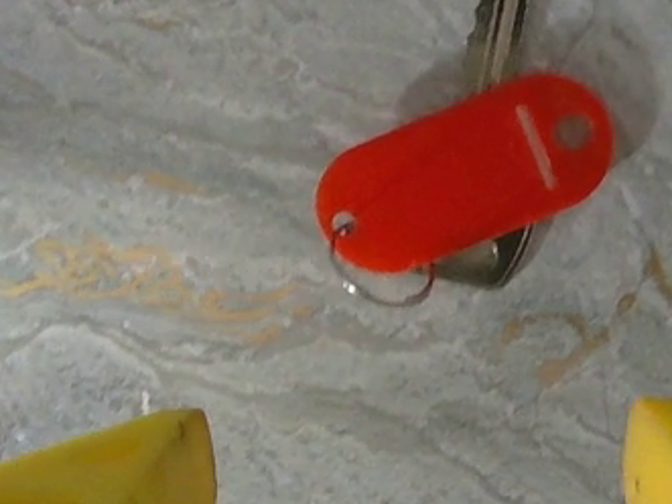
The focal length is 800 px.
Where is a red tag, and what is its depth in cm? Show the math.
Location: (459, 177)
Edges: (326, 234), (608, 115)
Size in the image = √((608 - 326)² + (234 - 115)²) = 306 px
Real size ≈ 4.8 cm
Distance from the camera = focal length × real size / size in the image = 800 × 4.8 / 306 = 12.5 cm
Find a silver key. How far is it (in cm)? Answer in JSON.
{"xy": [486, 265], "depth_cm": 13.1}
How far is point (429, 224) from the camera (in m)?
0.126
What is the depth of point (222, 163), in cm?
13.6
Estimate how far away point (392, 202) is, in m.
0.126
